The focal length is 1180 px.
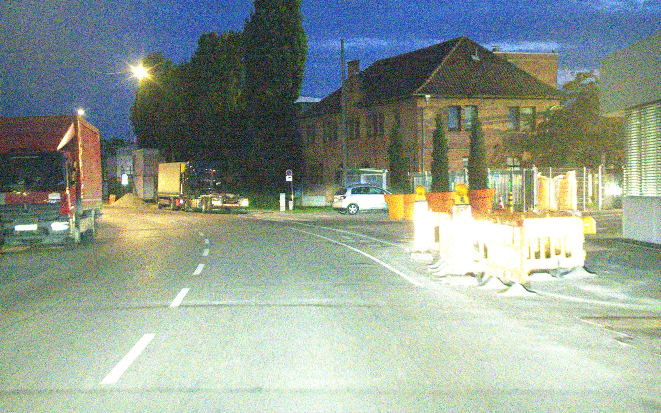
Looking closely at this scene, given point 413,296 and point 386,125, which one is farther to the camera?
point 386,125

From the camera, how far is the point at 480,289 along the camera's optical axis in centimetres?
1844

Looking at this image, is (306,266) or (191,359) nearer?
(191,359)

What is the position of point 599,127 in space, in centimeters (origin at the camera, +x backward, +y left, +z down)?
(-6514, -1498, -410)

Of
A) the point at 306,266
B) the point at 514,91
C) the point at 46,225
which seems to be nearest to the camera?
the point at 306,266

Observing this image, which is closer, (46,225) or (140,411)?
(140,411)

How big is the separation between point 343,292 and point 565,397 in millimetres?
8808

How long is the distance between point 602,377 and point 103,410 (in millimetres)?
4095

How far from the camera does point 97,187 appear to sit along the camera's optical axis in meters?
33.4

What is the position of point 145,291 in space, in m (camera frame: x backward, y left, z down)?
(-17.78, 2.76, 1.34)

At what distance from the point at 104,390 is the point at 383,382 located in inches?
85.9

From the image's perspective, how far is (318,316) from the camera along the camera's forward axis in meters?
14.0

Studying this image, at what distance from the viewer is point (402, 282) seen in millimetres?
19506

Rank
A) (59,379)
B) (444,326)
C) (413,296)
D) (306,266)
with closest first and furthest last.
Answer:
(59,379) → (444,326) → (413,296) → (306,266)

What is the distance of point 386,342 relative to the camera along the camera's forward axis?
1171 centimetres

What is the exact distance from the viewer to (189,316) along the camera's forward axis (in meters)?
14.2

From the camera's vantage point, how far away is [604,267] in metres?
21.8

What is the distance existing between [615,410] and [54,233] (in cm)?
2382

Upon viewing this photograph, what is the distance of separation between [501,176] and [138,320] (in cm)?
4540

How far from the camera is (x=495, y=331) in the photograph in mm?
12784

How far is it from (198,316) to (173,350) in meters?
3.00

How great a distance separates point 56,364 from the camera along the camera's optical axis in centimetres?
1035

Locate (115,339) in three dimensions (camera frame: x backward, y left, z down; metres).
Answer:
(-12.06, 2.18, 1.39)
